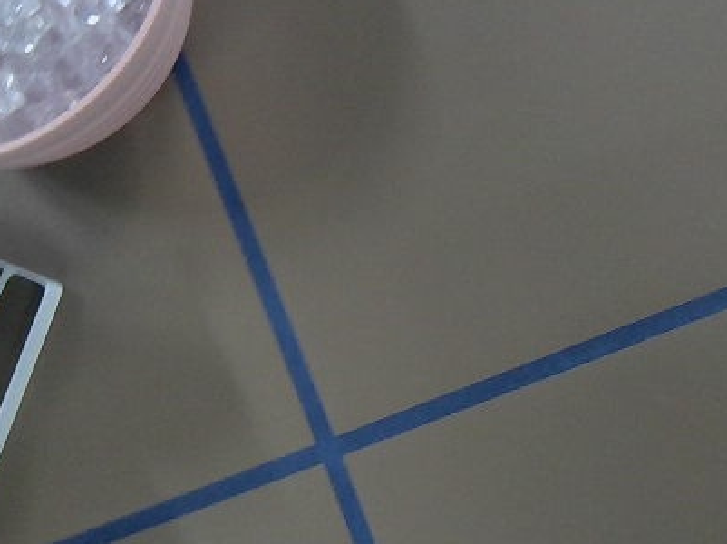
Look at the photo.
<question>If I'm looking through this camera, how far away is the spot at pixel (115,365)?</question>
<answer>Somewhere near 426 millimetres.</answer>
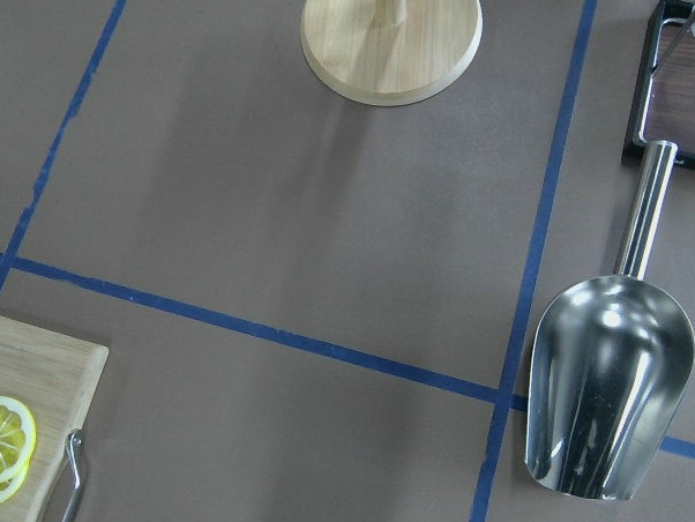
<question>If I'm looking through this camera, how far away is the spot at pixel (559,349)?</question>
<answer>Somewhere near 355 millimetres.</answer>
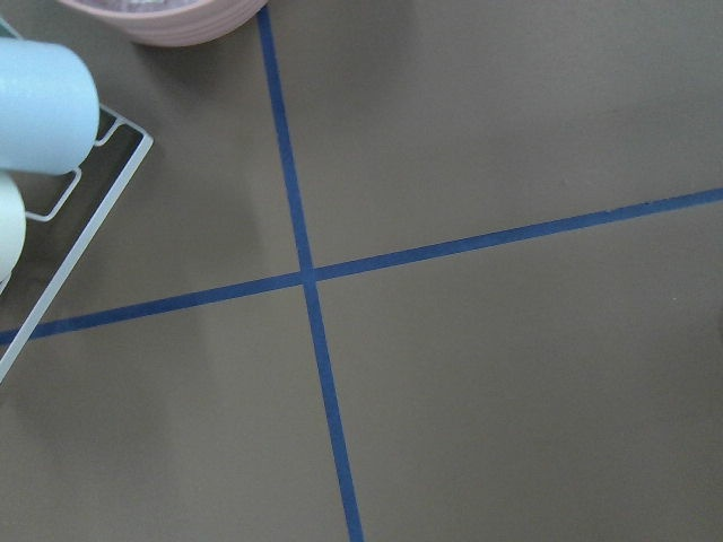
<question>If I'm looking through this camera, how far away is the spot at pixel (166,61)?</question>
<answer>Somewhere near 410 millimetres.</answer>
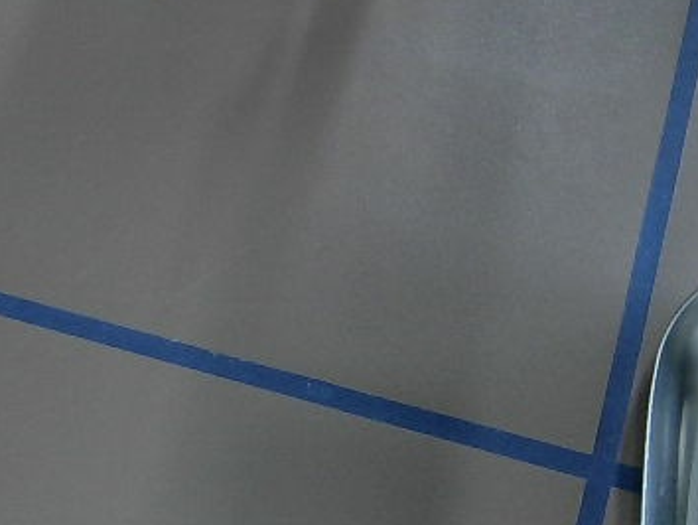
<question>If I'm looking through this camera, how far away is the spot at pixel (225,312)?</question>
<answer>Somewhere near 402 millimetres.</answer>
